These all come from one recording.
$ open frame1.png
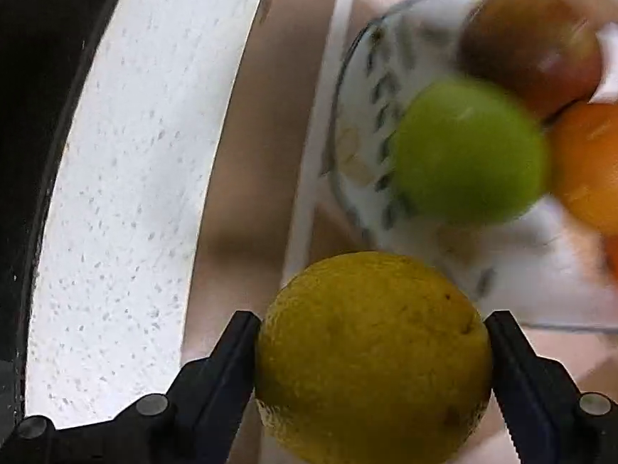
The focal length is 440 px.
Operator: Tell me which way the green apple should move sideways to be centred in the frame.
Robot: Left.
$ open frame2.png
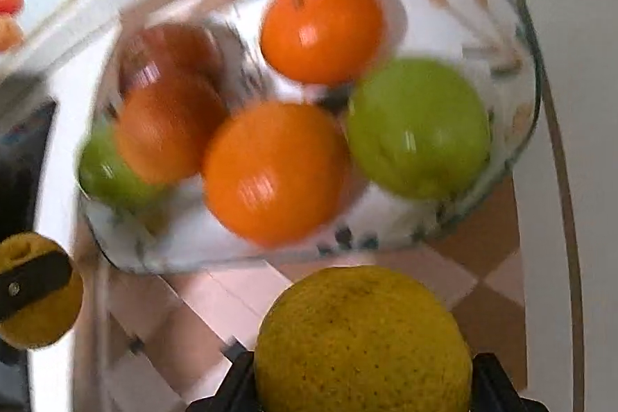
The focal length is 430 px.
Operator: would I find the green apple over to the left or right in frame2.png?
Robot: Right.
